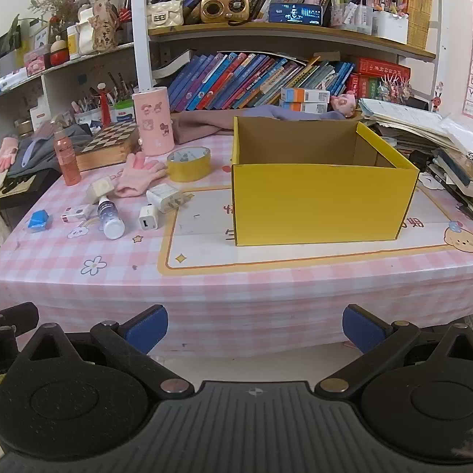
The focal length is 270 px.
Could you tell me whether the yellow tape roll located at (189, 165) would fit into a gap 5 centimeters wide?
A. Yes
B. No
B
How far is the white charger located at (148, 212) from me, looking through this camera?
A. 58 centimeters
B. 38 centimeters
B
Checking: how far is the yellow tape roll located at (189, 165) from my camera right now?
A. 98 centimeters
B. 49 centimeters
B
